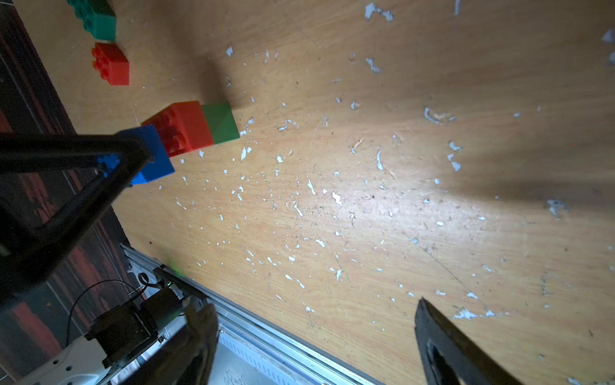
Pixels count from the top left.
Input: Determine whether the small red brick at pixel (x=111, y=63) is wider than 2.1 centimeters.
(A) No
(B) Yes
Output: B
